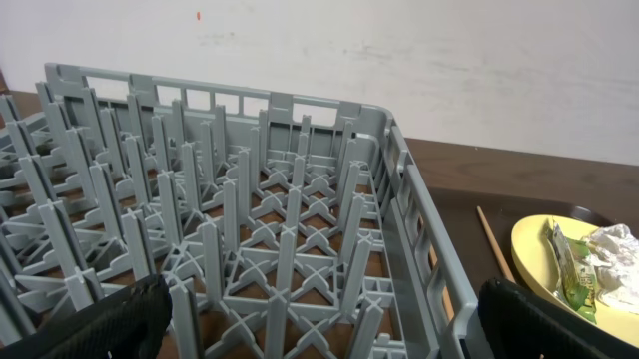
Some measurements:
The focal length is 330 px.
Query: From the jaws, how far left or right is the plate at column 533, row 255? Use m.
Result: 0.238 right
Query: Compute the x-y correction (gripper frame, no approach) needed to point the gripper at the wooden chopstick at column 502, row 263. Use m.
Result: 0.195 right, 0.162 down
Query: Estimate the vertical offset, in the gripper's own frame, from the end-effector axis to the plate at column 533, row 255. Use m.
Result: 0.163 down
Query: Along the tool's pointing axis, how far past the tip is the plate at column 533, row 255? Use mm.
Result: 217
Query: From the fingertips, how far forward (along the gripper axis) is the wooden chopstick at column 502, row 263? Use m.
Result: 0.202
